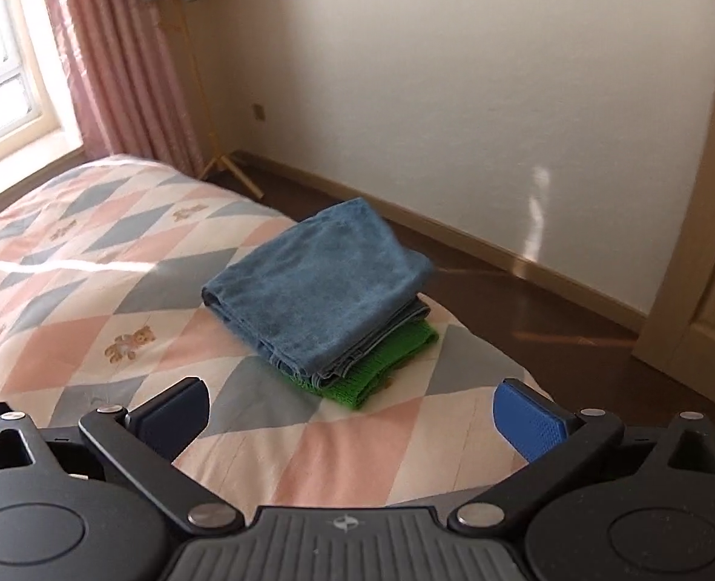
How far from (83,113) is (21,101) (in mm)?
901

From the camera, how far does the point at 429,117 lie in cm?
138.8

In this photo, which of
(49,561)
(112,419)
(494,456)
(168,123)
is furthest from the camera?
(168,123)

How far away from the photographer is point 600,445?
0.247 feet

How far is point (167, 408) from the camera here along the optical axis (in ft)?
0.357

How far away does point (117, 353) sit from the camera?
59.2cm

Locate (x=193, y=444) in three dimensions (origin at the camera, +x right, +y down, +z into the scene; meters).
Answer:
(-0.189, 0.179, 0.476)

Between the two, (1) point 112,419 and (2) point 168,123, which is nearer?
(1) point 112,419

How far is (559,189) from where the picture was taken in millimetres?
1193

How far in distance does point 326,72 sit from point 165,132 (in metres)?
0.837

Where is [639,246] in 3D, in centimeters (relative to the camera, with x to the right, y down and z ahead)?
(79.3, -12.0, 108.7)

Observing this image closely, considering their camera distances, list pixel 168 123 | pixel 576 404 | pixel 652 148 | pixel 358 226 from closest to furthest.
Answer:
pixel 358 226
pixel 652 148
pixel 576 404
pixel 168 123

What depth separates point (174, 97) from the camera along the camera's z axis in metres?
1.828

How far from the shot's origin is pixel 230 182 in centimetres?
216.4

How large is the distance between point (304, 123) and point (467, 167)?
2.673ft

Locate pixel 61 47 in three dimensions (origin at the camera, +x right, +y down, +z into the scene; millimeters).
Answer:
(-1270, -1042, 1415)

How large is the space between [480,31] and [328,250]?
908 mm

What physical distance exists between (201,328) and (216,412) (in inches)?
6.43

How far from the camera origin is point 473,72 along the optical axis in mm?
1182

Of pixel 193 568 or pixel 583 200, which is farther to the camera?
pixel 583 200

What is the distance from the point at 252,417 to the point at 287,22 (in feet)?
5.328

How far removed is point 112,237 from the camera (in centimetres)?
83.3

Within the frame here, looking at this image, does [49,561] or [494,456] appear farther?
[494,456]
